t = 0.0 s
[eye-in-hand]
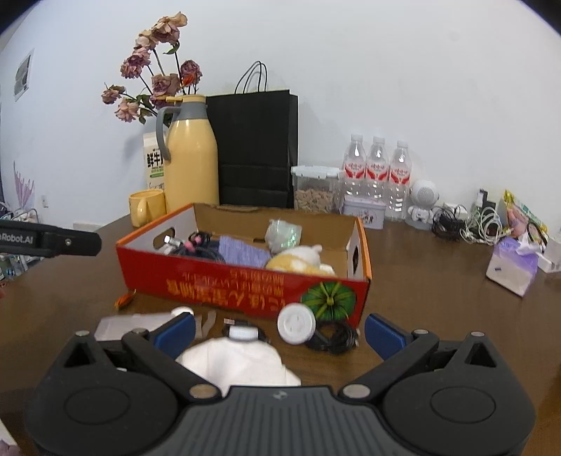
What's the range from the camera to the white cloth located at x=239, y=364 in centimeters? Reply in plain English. Approximately 22 cm.
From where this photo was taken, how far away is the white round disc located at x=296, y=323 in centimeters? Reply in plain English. Looks like 26 cm.
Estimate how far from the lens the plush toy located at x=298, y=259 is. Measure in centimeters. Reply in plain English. I'd estimate 31 cm.
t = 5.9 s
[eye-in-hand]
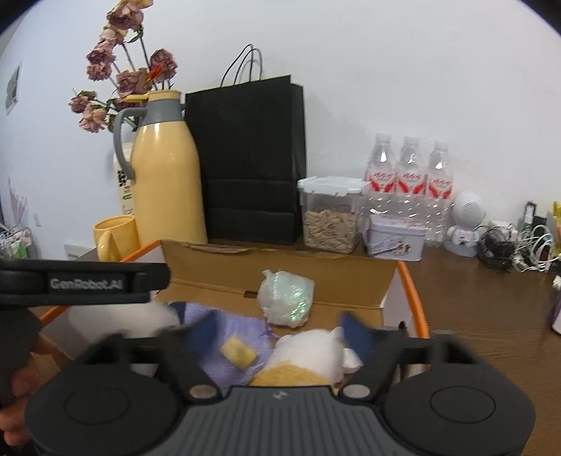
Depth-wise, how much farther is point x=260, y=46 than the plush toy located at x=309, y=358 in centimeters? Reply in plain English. 29 cm, approximately.
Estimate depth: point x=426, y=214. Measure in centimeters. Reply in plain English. Roughly 46 cm.
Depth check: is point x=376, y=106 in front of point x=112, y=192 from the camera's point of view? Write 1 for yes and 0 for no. 1
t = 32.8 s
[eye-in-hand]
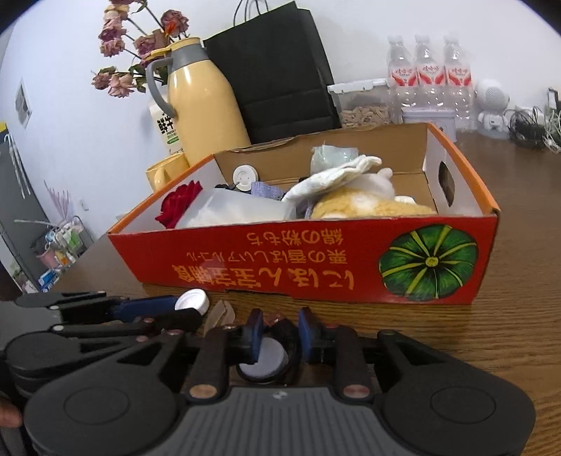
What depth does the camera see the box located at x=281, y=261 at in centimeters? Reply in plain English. I'd say 16 cm.
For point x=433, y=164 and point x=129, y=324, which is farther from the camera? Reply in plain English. Point x=433, y=164, by depth.
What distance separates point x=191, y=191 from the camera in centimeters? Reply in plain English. Roughly 21 cm.
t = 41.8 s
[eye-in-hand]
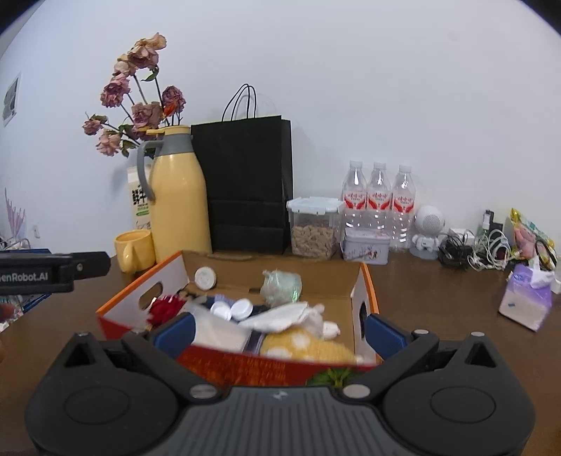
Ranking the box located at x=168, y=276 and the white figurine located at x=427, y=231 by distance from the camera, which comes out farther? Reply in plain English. It's the white figurine.
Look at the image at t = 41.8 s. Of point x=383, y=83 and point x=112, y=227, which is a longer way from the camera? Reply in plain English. The more distant is point x=112, y=227.
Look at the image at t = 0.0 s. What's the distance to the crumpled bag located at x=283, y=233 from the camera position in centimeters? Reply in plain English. About 42 cm from the camera.
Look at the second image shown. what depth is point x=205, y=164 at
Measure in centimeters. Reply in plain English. The camera is 51 cm from point x=205, y=164.
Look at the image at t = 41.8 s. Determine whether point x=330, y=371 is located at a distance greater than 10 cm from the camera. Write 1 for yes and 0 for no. 1
